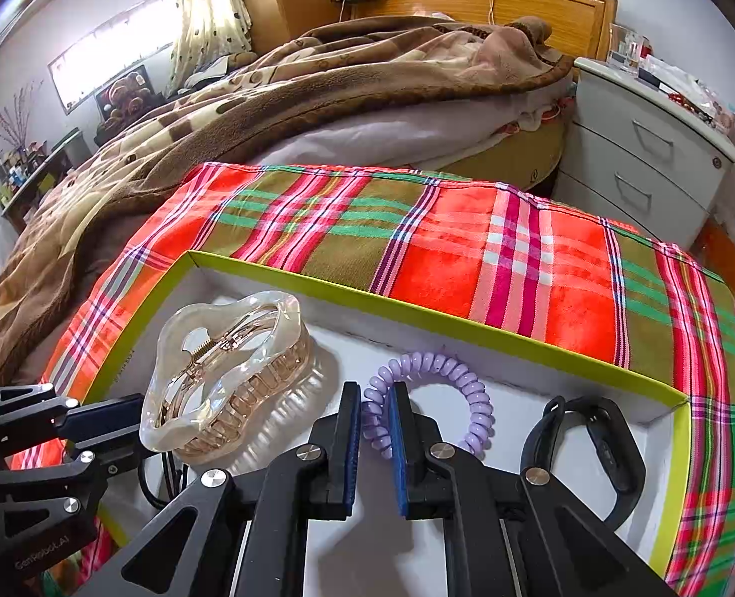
> Who's closer to the camera, the point at column 487, row 330 or the point at column 293, row 162?
The point at column 487, row 330
> Who's closer to the camera, the point at column 587, row 439 or the point at column 468, row 280?
The point at column 587, row 439
> Who's closer to the camera, the point at column 346, row 462 or the point at column 507, row 380?
The point at column 346, row 462
> Report the depth value at the point at column 141, row 289.
19.9 centimetres
> Estimate, in the real 3D scene, the distance from the point at column 293, row 162 to the point at column 587, row 439.
41.3 centimetres
> Next, the distance between the point at column 507, row 380 and the point at column 346, row 462.
7.9 centimetres
